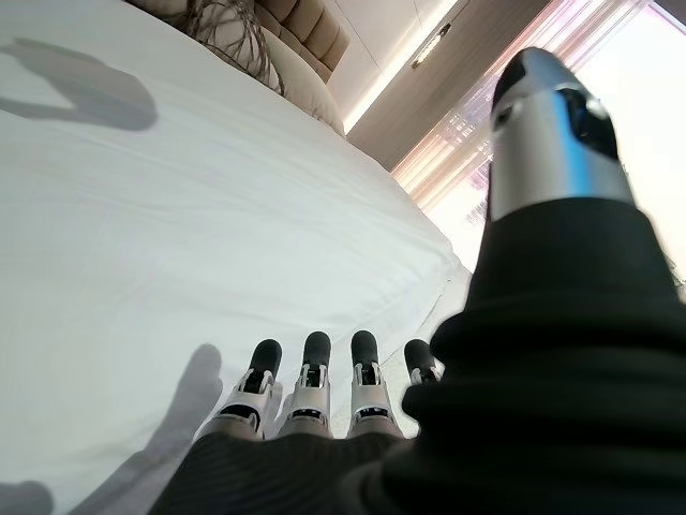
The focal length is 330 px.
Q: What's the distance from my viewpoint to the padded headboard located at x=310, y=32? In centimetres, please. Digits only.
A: 163.6
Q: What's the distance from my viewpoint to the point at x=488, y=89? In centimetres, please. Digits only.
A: 251.7
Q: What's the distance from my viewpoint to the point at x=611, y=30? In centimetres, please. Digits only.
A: 202.6
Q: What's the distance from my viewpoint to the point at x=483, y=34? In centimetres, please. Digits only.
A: 238.9
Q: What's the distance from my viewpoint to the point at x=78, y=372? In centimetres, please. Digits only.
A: 14.2
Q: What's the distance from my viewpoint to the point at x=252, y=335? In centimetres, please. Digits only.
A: 21.2
